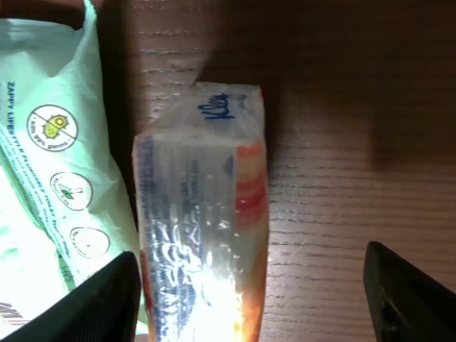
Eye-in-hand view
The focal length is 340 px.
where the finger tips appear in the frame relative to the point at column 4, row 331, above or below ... above
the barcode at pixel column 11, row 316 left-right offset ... left by 0.09 meters
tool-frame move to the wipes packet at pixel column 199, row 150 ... left by 0.01 meters, up by 0.05 meters and back by 0.02 meters
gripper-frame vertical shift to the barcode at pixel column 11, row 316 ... down by 0.04 meters
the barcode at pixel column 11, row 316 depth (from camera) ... 0.13 meters
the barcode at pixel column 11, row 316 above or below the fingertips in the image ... below
